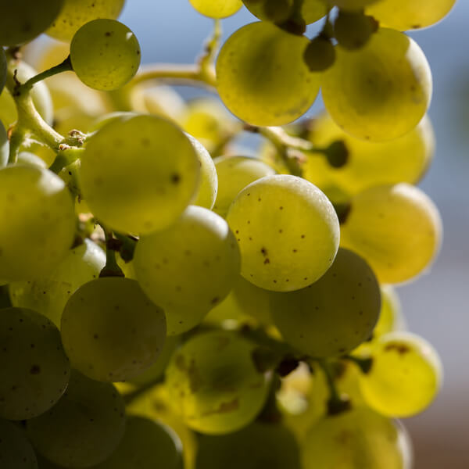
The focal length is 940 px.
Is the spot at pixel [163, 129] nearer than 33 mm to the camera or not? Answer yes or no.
No
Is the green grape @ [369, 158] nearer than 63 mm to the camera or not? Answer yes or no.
No
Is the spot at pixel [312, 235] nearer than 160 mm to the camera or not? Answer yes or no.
Yes
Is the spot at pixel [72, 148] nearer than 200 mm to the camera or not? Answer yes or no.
Yes
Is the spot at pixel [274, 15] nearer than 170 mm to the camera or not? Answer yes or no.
Yes
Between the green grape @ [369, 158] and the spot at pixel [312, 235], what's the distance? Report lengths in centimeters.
They're about 3.0 cm apart.
